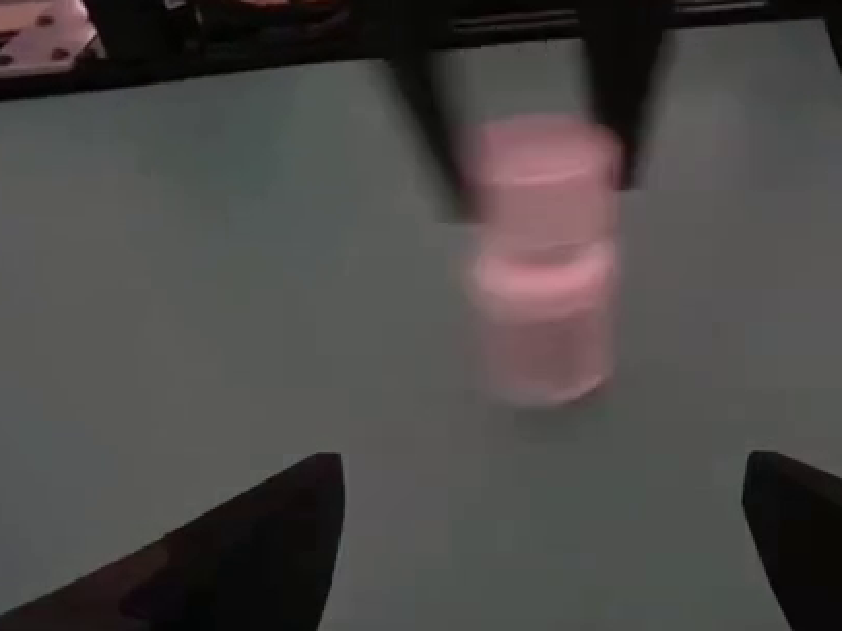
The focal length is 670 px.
[request] am I lined up on the pale pink medicine bottle @ x=539, y=271 to within 0.044 m
[reply] Yes.
[request] Robot, how far forward along the gripper's axis is the pale pink medicine bottle @ x=539, y=271 from your fingertips? (in m) Tell me briefly.
[reply] 0.075 m ahead.
